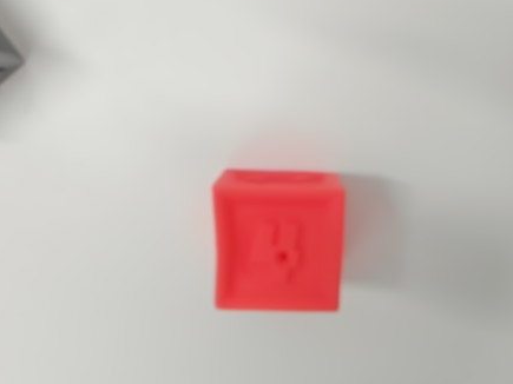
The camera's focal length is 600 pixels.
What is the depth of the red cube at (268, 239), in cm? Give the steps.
Real span ≈ 5.2 cm
Opposite edges: (217, 239), (342, 241)
Span in pixels = √((342 − 217)² + (241 − 239)²) = 125 px
Depth = focal length × real span ÷ span in pixels = 600 × 5.2 ÷ 125 = 25.0 cm
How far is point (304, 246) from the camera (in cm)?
25.3
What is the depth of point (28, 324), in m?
0.310
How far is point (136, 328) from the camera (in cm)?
31.1
